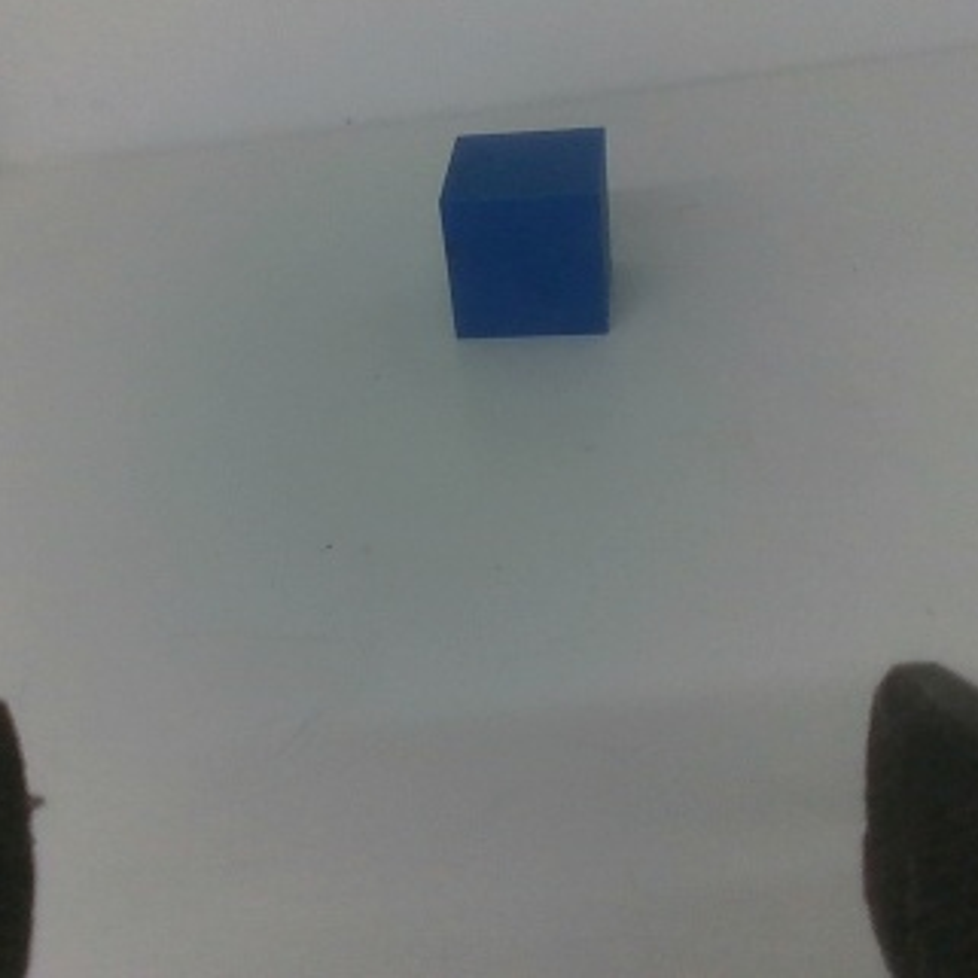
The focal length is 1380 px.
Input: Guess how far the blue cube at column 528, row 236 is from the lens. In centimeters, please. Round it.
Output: About 41 cm.
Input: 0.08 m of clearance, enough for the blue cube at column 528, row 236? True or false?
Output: True.
